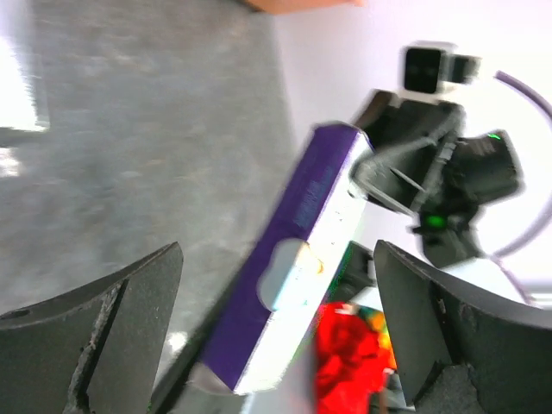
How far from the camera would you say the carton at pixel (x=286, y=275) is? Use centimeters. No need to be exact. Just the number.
22
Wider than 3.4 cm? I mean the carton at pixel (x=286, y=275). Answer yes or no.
Yes
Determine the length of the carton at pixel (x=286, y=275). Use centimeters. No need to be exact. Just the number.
19
